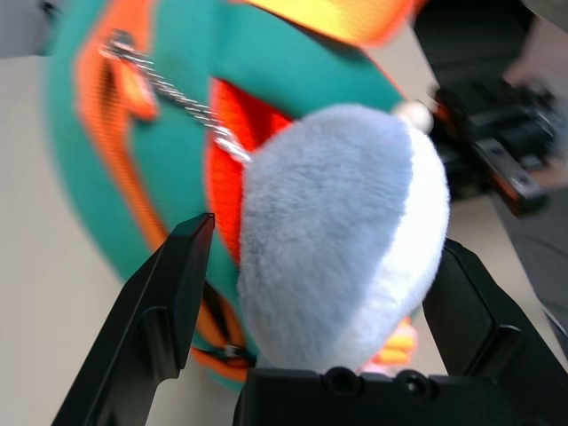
The spot at pixel <417, 347> lies at roughly 270mm from the camera.
The difference in camera distance, the spot at pixel <208, 384> minus the spot at pixel <152, 141>, is 153mm.
The camera is separated from the spot at pixel <249, 272> by 105mm.
